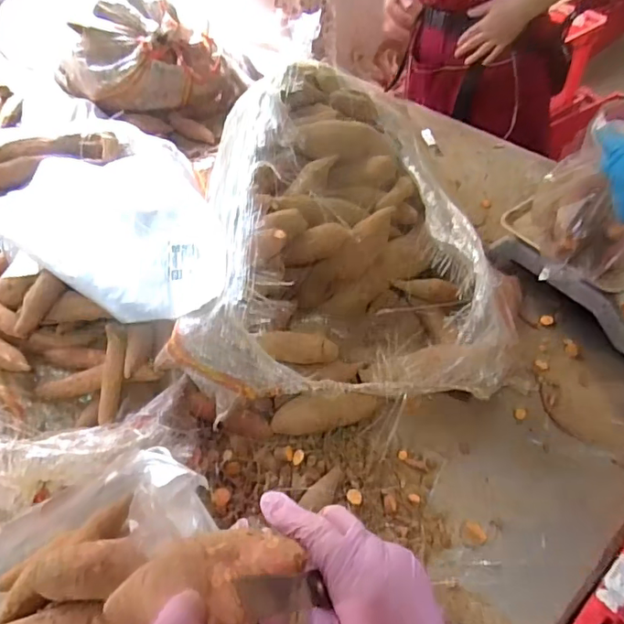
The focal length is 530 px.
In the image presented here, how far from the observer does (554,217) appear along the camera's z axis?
0.754m

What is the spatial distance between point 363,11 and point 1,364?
2343 mm

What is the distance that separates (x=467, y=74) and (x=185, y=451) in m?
1.028

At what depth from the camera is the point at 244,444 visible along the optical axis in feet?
2.280

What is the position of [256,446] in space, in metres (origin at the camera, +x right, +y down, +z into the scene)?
(-0.072, 0.175, 0.692)

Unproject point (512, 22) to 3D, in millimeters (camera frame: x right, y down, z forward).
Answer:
(408, -588, 1078)

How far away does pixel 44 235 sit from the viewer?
2.570 feet

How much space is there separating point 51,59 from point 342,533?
5.113ft

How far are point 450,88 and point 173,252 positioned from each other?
0.846 metres

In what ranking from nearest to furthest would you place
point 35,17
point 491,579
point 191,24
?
point 491,579, point 191,24, point 35,17

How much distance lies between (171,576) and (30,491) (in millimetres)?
397

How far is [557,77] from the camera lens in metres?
1.201

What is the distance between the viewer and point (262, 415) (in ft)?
2.343

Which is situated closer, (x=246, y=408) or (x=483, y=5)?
(x=246, y=408)

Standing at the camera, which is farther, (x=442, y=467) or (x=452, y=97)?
(x=452, y=97)

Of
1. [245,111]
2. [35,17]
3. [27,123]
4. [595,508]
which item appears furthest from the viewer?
[35,17]

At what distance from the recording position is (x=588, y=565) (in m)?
0.596

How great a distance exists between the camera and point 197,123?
1311 mm

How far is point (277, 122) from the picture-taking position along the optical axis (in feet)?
2.744

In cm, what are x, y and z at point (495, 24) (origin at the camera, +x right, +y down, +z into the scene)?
(37.8, -59.3, 109.4)

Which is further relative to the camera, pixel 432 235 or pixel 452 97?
pixel 452 97

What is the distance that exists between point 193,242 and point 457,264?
36.4 centimetres

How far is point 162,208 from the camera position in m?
0.789
